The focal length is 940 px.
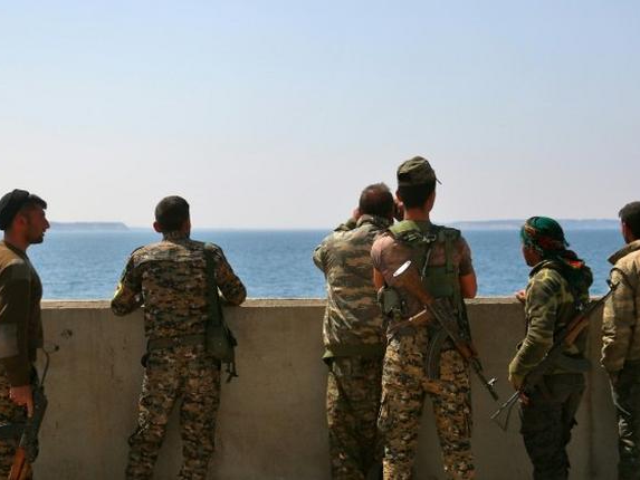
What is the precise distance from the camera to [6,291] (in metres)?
4.77

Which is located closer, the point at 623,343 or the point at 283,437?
the point at 623,343

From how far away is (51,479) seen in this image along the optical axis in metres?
6.06

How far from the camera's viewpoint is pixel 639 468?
5196mm

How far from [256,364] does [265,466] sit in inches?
25.7

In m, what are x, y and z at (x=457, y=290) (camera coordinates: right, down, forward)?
(0.74, 0.27, 5.02)

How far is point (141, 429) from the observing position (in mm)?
5513

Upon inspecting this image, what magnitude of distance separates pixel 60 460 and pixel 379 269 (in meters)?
2.55

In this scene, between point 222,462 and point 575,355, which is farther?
point 222,462

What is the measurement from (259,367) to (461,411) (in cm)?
158

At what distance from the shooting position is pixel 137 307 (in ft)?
18.4

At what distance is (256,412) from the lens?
6.02 meters

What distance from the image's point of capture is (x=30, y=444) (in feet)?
16.4

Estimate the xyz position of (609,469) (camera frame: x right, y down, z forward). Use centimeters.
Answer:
(181, 143, 582)

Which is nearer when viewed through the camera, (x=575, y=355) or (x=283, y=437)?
(x=575, y=355)

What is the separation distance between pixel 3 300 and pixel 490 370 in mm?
2924

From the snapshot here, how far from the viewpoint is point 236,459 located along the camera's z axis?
6021 mm

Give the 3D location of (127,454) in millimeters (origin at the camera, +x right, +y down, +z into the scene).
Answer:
(-1230, 1377, 6033)

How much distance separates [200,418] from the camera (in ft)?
18.0

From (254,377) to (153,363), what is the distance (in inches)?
31.5

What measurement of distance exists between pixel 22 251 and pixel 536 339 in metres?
2.74
